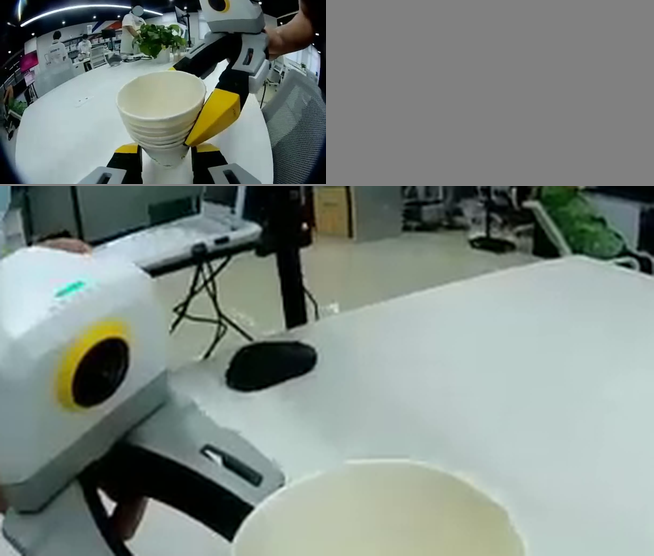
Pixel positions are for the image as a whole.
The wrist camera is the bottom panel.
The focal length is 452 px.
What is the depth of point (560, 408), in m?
0.411
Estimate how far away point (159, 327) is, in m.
0.131
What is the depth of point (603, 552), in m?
0.259
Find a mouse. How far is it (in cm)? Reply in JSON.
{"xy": [269, 363], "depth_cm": 48.1}
